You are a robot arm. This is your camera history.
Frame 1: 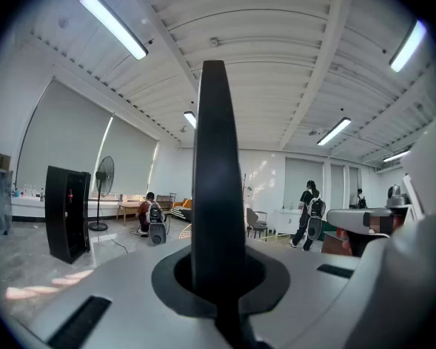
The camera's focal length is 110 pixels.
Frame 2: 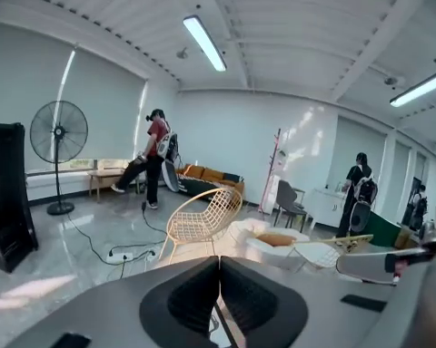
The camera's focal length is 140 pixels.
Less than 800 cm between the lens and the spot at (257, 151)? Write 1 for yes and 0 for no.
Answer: 1
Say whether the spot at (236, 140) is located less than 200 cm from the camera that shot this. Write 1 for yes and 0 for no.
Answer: 0
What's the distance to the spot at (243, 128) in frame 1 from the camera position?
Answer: 302 cm
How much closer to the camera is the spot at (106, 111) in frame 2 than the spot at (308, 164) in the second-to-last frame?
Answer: 110 cm
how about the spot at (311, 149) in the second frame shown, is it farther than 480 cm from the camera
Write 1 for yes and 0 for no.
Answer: 0
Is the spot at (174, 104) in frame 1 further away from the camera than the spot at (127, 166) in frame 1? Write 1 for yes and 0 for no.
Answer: 0
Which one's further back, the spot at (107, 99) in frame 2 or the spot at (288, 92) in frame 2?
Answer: the spot at (288, 92) in frame 2
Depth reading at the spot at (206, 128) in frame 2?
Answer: 356 cm
